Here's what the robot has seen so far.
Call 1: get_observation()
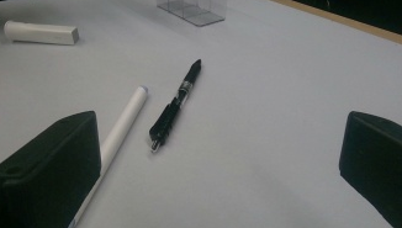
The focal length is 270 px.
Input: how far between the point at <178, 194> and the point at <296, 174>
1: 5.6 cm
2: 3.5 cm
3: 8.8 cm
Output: 3
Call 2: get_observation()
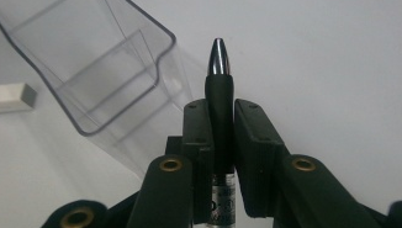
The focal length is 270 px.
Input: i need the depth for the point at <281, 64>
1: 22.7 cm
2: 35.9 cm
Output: 1
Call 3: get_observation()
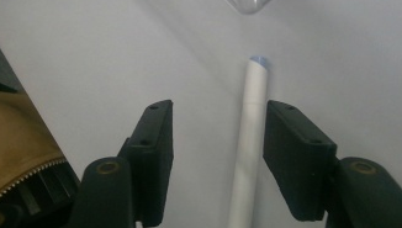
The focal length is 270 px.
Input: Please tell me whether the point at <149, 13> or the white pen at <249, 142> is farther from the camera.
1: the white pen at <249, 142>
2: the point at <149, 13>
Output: 2
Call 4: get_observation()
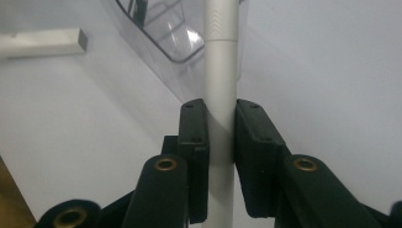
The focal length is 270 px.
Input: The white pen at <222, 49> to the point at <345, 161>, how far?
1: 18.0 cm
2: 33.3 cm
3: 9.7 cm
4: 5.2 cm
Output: 1
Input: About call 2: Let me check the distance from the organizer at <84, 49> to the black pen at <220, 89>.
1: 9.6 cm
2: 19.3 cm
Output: 2
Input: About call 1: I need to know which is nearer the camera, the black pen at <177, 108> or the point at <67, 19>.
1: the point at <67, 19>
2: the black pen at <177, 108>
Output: 2
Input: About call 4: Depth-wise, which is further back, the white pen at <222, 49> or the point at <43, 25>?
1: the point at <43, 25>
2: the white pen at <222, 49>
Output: 1
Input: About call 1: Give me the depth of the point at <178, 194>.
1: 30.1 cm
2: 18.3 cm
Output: 2
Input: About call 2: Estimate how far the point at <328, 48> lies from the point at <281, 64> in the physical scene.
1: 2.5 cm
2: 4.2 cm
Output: 2
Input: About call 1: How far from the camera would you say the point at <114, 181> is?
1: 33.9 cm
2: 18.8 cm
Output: 2
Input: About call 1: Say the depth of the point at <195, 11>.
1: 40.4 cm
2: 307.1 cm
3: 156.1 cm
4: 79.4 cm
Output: 1
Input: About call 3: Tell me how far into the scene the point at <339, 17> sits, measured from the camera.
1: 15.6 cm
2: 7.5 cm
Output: 1
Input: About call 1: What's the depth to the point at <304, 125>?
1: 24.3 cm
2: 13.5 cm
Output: 1
